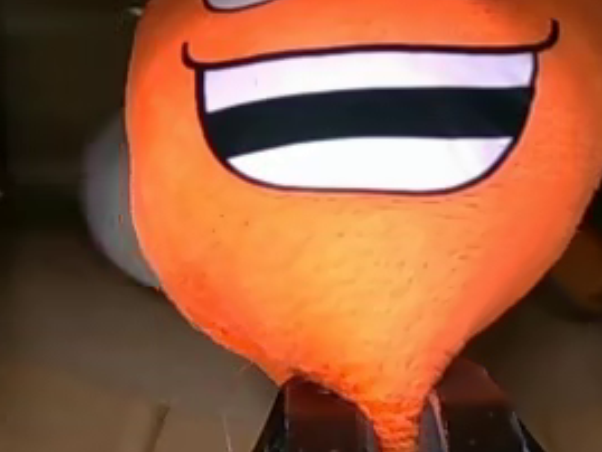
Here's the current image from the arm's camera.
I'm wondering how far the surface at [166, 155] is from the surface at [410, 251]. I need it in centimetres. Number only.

3.4

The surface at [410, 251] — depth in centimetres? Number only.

9.3

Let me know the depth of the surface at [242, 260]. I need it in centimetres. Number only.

9.9

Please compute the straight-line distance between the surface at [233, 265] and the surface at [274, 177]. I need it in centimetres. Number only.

1.1

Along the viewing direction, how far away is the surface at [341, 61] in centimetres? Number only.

10.3

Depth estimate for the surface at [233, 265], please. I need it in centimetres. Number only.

10.0

